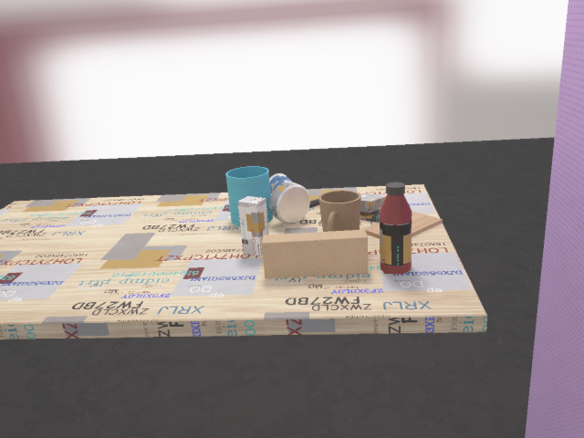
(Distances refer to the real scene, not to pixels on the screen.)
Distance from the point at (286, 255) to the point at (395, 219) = 18.6cm
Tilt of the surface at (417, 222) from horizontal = 0°
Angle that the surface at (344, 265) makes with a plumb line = 0°
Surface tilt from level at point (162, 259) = 0°
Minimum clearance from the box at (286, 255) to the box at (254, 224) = 5.9cm
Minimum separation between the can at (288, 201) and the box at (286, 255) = 19.2cm
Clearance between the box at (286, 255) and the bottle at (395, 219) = 2.2cm
